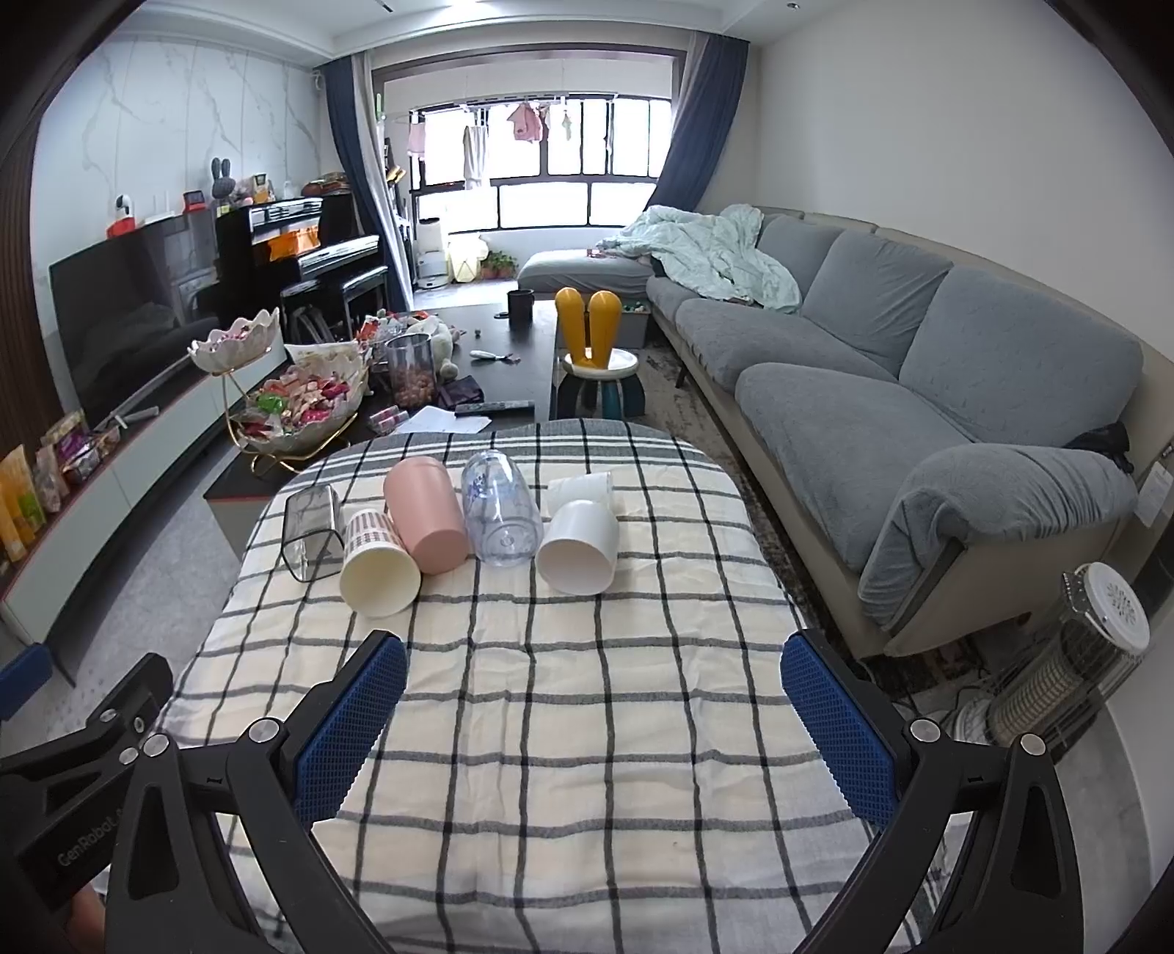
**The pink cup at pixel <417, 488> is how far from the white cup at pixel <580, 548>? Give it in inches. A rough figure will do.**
~7 inches

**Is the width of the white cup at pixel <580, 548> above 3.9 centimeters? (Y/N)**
Y

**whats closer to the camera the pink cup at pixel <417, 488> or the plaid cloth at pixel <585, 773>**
That's the plaid cloth.

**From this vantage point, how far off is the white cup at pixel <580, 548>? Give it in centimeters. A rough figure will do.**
Close to 36 centimeters.

